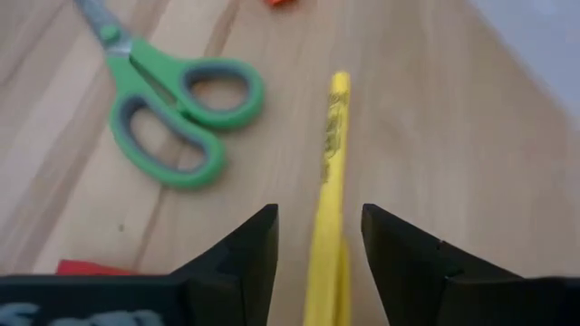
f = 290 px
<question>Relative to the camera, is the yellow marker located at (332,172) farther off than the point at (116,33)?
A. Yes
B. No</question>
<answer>B</answer>
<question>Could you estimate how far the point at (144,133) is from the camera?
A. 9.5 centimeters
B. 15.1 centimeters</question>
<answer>B</answer>
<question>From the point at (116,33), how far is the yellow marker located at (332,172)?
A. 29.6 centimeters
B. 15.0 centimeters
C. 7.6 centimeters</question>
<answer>B</answer>
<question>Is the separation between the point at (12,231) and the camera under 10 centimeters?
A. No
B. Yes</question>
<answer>A</answer>
